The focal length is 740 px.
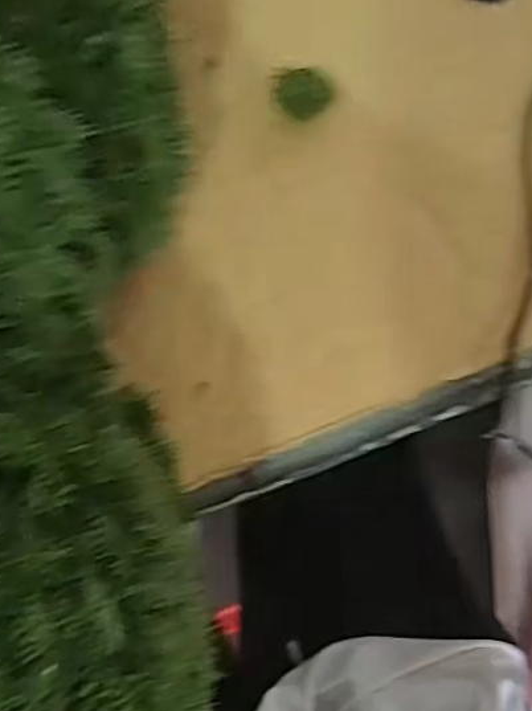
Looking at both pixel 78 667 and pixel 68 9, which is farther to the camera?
pixel 68 9

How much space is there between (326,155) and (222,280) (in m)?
0.081

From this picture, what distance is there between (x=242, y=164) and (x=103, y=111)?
124 mm

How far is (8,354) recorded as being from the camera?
0.224 metres

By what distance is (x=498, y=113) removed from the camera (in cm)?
38.4

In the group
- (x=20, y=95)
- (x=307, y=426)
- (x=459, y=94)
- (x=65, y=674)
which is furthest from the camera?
(x=459, y=94)

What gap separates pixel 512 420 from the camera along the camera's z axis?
0.884m

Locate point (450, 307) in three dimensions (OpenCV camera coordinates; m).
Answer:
(0.090, -0.021, 0.362)

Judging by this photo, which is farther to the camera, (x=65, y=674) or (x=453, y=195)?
(x=453, y=195)

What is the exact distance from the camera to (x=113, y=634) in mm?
204

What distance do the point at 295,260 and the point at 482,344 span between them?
0.099 meters

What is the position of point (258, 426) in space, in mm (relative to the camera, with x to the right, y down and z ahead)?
(-3, 35, 351)

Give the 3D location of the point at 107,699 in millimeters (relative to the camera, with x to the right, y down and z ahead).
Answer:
(-45, 98, 199)

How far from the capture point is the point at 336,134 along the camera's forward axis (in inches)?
15.21

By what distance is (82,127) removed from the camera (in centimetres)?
25.3

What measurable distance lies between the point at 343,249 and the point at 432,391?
82 millimetres

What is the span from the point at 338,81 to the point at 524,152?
98 millimetres

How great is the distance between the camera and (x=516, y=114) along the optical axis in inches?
15.11

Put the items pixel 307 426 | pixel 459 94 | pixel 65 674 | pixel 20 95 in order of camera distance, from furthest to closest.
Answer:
1. pixel 459 94
2. pixel 307 426
3. pixel 20 95
4. pixel 65 674

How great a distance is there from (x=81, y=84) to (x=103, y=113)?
1.2cm

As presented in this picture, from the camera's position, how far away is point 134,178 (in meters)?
0.296

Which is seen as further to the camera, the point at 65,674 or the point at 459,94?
the point at 459,94

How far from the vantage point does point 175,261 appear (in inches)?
14.26
